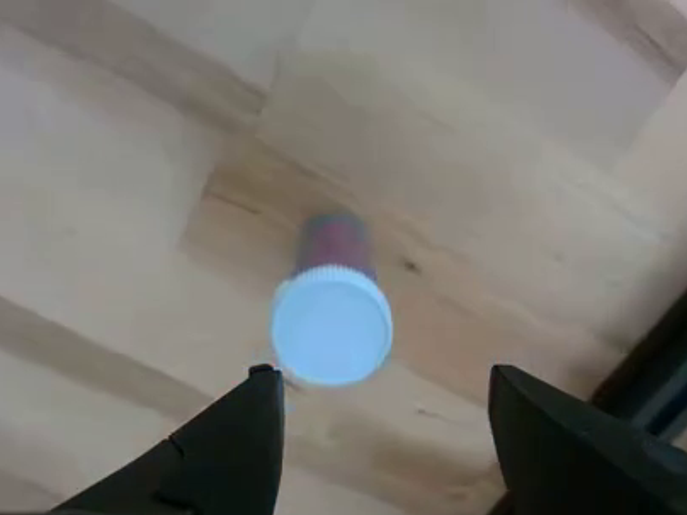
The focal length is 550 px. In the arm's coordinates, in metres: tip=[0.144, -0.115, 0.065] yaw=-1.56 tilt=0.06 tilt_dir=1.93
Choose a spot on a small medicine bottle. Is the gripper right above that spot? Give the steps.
Small medicine bottle: at (332, 306)
Where the gripper would land: (391, 270)
Offset right in the image ≈ -0.015 m
Offset up in the image ≈ 0.011 m (measured in the arm's xy plane; from this camera angle, the point appears below the landing spot)
Image right, in the arm's axes = (cos(yaw), sin(yaw)) = (cos(-1.56), sin(-1.56)) = (0.011, -1.000)
Image up, in the arm's axes = (-sin(yaw), cos(yaw)) = (1.000, 0.011)
Move = offset right × image right + offset up × image up = -0.015 × (0.011, -1.000) + 0.011 × (1.000, 0.011) = (0.011, 0.015) m
New position = tip + move = (0.144, -0.115) + (0.011, 0.015) = (0.155, -0.100) m
Length of the move = √(0.011² + 0.015²) = 0.019 m
Lined up (within 0.02 m)? 0.019 < 0.02, so yes
